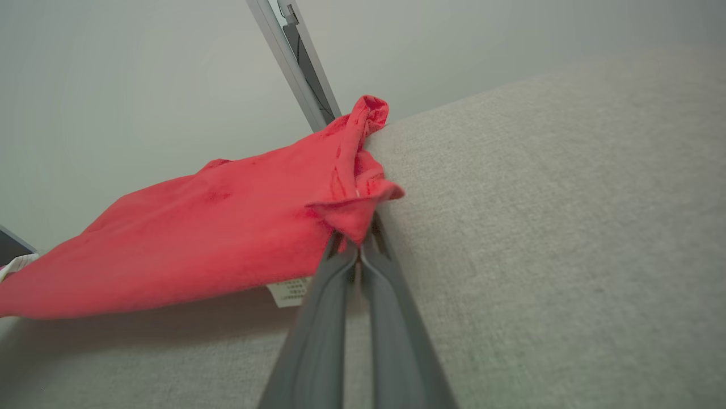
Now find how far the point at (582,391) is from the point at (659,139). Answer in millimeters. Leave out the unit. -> 165
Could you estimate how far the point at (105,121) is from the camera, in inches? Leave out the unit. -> 24.8
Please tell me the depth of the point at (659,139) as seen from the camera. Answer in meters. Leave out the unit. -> 0.159
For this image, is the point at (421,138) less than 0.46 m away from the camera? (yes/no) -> yes
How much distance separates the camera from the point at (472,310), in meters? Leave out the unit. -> 0.124
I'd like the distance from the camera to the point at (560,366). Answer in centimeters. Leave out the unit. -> 9.9
